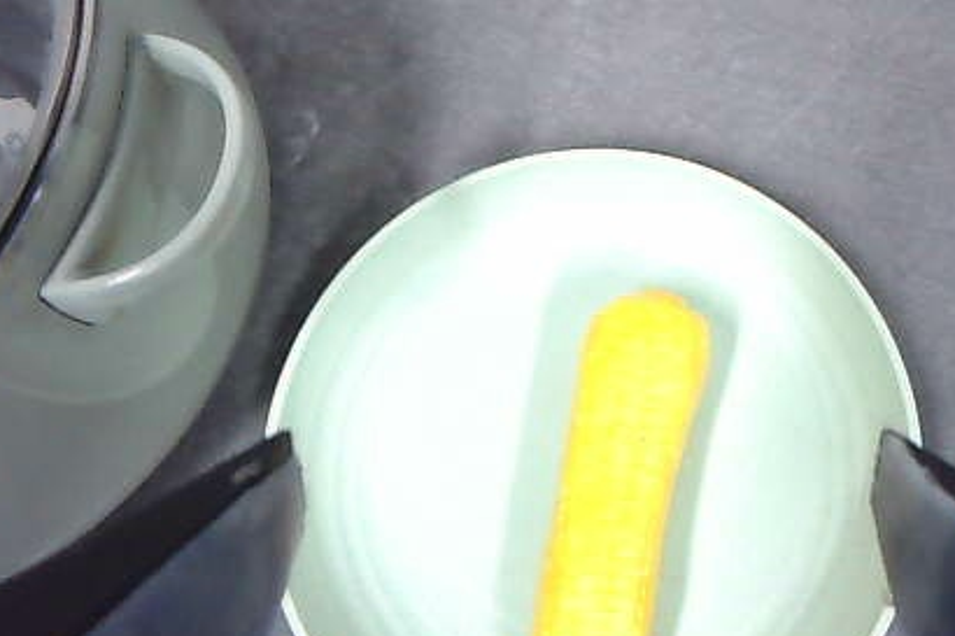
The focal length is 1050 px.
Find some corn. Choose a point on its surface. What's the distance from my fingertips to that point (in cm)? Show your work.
Where the fingertips would meet: at (588, 458), depth ≈ 13.4 cm
Corn: at (646, 352), depth ≈ 31.5 cm
Forward = object depth - fingertip depth = 31.5 - 13.4 = 18.1 cm
Right of the fingertips ≈ 1.7 cm
Down from the fingertips ≈ 0.3 cm
Total distance = sqrt(forward^2 + right^2 + down^2) = sqrt(18.1^2 + 1.7^2 + 0.3^2) = 18.2 cm
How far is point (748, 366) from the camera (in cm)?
34.7
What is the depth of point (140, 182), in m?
0.268
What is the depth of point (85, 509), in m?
0.309
